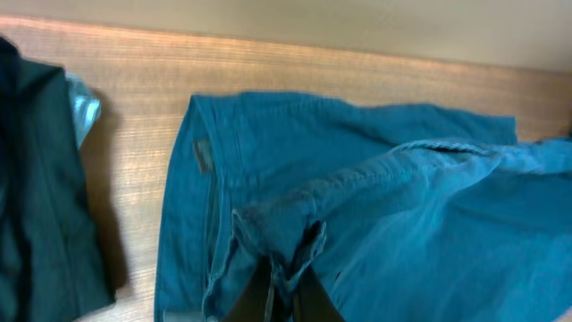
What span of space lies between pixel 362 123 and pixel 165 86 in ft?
0.735

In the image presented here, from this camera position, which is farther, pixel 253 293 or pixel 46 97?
pixel 46 97

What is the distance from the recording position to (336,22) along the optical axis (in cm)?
34.0

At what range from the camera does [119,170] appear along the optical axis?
0.261m

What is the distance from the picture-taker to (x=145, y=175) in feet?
0.876

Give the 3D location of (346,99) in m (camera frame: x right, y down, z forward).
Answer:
(0.076, -0.079, 0.369)

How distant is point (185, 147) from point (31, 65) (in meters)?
0.128

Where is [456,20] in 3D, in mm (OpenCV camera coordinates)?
(214, -178, 362)

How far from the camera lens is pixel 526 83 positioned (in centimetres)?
51.8

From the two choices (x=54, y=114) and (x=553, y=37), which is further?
(x=553, y=37)

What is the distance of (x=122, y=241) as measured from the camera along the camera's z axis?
9.68 inches

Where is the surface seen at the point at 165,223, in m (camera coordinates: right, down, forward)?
(-0.109, 0.055, 0.260)

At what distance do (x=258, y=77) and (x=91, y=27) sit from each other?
176 millimetres

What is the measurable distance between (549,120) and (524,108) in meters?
0.061

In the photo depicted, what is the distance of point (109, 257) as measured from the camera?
0.240 meters

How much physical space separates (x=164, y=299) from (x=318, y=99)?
0.254 m

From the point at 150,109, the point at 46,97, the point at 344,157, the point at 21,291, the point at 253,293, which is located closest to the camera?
the point at 253,293

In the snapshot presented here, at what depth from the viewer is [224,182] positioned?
0.279m

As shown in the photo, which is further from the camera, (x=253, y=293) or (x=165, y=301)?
(x=165, y=301)

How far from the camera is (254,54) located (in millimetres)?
344

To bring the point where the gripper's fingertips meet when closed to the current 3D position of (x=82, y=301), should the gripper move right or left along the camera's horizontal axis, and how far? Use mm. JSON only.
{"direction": "left", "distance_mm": 140}

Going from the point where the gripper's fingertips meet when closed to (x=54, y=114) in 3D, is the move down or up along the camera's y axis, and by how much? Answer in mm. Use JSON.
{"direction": "up", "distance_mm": 69}

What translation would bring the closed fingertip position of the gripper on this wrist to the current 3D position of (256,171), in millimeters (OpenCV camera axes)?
(-30, -24, 199)

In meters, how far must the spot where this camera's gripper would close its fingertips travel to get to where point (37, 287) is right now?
0.190

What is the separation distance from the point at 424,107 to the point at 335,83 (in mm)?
133

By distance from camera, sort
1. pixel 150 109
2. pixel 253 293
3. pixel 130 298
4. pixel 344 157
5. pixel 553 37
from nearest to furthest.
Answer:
pixel 253 293 < pixel 130 298 < pixel 150 109 < pixel 344 157 < pixel 553 37

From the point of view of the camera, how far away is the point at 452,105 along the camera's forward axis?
0.435 meters
